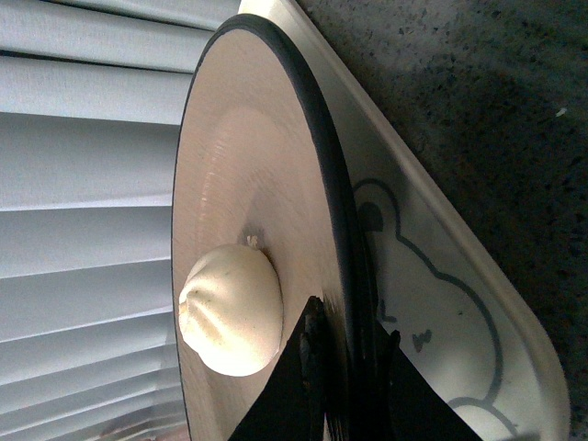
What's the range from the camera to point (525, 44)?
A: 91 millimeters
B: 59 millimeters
A
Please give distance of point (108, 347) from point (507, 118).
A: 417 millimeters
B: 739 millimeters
B
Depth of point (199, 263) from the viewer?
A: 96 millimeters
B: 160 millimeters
B
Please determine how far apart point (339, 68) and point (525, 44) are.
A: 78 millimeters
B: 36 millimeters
A
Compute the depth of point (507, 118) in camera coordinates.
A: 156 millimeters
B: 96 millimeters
B
